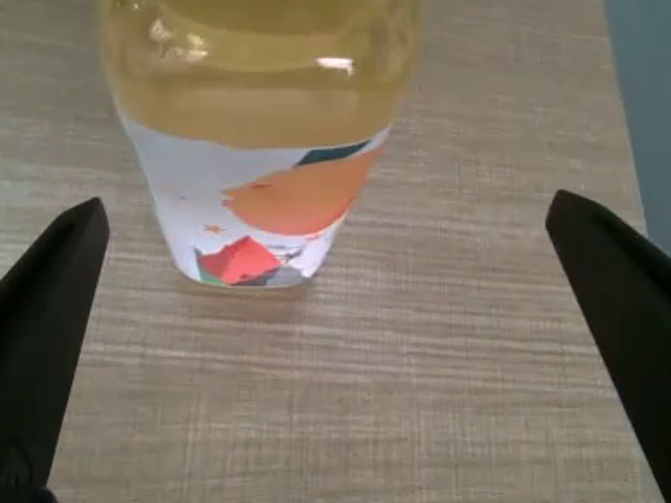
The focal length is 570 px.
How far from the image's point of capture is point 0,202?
0.205 meters

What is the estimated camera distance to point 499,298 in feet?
0.762

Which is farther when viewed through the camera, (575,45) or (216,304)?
(575,45)

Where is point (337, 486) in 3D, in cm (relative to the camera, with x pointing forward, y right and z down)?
(19.7, 0.0, 8.2)

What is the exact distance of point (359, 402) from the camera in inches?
8.20

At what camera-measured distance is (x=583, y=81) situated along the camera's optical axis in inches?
10.96

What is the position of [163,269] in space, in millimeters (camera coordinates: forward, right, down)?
(210, -66, 7)

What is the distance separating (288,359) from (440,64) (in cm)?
15.5

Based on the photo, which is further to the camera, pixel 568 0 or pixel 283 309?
pixel 568 0

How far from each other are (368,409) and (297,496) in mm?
39

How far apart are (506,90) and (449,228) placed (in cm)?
7.9

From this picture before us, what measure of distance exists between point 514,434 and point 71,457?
0.158 m

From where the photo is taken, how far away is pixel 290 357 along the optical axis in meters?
0.209

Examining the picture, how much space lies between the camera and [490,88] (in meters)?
0.267

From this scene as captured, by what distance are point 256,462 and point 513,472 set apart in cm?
9.3

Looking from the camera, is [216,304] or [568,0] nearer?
[216,304]

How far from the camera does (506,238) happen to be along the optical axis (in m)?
0.242

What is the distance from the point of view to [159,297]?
8.12 inches

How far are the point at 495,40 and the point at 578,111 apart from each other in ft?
0.169

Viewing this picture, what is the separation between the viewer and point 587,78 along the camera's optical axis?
28.0 cm

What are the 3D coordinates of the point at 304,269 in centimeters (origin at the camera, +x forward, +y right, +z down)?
(20.3, -1.2, 0.7)
